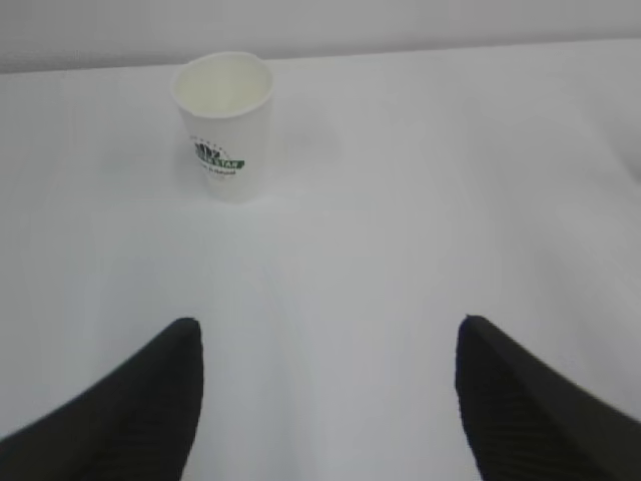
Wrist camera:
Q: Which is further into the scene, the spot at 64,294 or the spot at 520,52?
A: The spot at 520,52
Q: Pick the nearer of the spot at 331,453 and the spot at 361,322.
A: The spot at 331,453
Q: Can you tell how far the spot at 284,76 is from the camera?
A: Approximately 620 millimeters
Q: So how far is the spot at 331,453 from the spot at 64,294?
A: Approximately 250 millimeters
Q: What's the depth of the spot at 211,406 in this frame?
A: Approximately 351 millimeters
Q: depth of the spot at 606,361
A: Approximately 378 millimeters
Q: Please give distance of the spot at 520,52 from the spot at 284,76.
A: Approximately 318 millimeters
